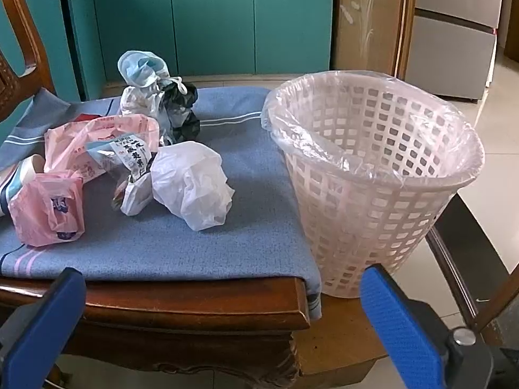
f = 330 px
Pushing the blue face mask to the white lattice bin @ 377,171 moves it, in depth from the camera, closer
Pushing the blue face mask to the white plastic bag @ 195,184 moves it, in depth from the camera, closer
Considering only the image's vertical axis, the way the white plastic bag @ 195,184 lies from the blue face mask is down.
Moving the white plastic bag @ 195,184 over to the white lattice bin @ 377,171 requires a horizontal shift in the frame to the right.
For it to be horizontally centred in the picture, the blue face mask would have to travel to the right.
